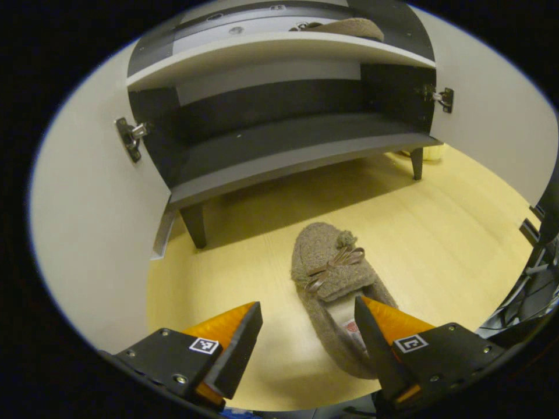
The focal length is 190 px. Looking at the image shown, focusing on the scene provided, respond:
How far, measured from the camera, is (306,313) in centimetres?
18.4

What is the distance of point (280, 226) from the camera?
0.299m

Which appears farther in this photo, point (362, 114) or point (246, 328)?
point (362, 114)

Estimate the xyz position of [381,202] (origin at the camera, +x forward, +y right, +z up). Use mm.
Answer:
(290, 178, 14)

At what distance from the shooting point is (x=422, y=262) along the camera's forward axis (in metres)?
0.187

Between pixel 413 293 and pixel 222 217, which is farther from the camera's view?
pixel 222 217

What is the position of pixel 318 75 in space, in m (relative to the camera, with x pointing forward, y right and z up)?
(0.338, 0.081, 0.378)

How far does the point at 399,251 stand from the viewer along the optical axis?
211mm

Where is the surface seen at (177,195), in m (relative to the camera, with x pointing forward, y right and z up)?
(0.209, -0.129, 0.020)

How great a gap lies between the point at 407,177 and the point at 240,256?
1.237 feet

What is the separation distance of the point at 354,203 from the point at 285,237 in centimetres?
13.7

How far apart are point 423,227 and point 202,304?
1.168 ft

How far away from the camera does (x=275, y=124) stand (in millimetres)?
358

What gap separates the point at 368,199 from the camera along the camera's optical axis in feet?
0.995

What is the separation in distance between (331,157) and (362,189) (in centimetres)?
14.8

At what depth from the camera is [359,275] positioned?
151mm

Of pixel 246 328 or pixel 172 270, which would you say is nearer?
pixel 246 328

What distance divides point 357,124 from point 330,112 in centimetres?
13.5

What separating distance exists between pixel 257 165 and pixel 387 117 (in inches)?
13.43

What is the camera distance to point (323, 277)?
0.161 meters

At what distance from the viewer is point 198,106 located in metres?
0.334

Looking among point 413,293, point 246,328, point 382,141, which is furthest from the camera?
point 382,141

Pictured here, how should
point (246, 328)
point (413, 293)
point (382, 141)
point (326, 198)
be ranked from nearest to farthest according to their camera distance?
point (246, 328) → point (413, 293) → point (382, 141) → point (326, 198)
